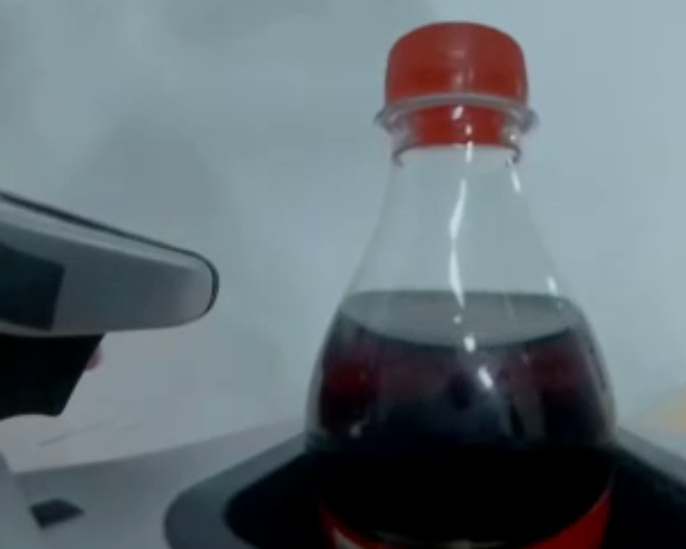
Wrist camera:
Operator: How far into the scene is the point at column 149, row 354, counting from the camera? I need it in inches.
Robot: Somewhere near 11.0 inches.
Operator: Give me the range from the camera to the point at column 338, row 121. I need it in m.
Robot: The camera is 0.301 meters from the point at column 338, row 121.
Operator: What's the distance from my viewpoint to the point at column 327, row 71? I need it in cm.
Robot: Somewhere near 29.4 centimeters.
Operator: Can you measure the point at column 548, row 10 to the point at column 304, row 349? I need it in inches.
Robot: ~21.0 inches
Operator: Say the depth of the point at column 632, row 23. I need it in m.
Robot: The point at column 632, row 23 sits about 0.391 meters away.
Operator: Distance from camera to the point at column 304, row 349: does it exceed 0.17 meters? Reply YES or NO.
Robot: YES.
